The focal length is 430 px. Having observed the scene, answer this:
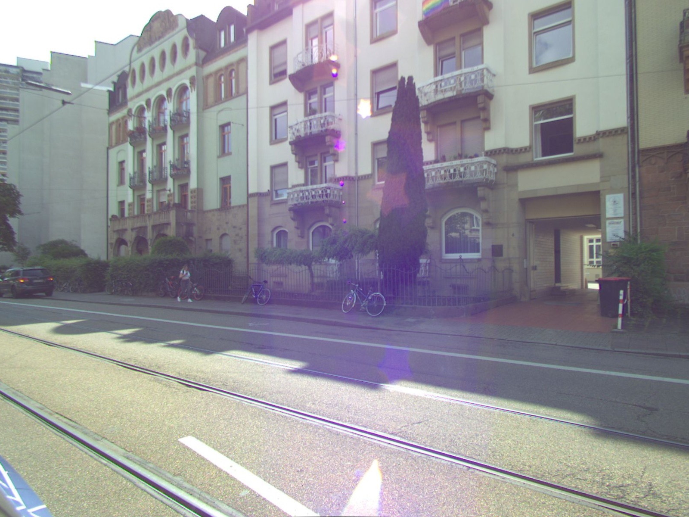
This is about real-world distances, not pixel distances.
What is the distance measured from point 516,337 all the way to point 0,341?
11.1m

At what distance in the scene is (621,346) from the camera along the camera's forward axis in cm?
841

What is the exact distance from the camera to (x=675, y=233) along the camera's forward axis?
1362cm

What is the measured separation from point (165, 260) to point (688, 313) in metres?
21.3

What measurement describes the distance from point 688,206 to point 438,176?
844 cm

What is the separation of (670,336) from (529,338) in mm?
2760

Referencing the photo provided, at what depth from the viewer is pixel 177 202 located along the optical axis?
102 feet

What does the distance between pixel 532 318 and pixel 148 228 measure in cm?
2661

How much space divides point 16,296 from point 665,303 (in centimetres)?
2966

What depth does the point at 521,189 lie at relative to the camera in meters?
16.3

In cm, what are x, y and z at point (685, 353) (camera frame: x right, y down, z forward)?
(601, 163, 761)

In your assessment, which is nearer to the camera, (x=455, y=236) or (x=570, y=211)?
(x=570, y=211)

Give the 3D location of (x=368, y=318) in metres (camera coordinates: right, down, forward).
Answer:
(0.71, 1.70, 12.65)

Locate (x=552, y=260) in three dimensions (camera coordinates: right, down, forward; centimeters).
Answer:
(990, 11, 2048)

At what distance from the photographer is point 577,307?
14.1m

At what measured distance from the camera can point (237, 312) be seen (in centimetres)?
1429

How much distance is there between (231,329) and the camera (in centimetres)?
1093

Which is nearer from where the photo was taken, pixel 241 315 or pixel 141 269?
pixel 241 315

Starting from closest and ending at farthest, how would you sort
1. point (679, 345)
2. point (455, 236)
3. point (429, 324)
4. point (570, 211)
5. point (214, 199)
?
point (679, 345) < point (429, 324) < point (570, 211) < point (455, 236) < point (214, 199)

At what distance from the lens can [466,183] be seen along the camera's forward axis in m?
17.7

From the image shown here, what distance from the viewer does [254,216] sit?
25924mm

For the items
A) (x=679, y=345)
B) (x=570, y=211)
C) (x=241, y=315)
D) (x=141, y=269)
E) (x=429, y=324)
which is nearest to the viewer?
(x=679, y=345)

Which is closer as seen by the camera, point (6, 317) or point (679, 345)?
point (679, 345)
